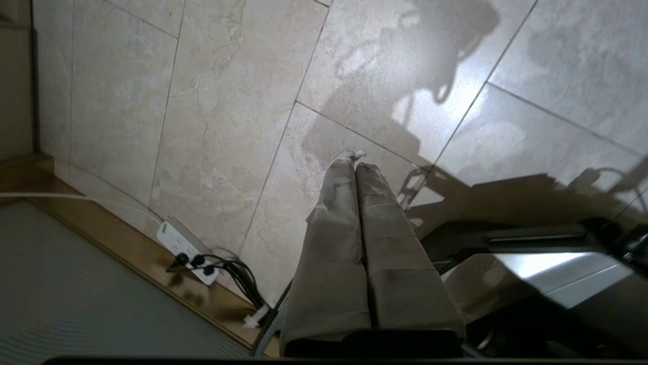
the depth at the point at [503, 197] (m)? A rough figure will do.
0.67

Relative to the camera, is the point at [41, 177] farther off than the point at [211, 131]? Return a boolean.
True

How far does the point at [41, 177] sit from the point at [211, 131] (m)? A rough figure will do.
0.73

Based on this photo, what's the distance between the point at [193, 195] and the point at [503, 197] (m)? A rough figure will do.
0.81

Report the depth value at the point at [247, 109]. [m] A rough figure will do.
0.80

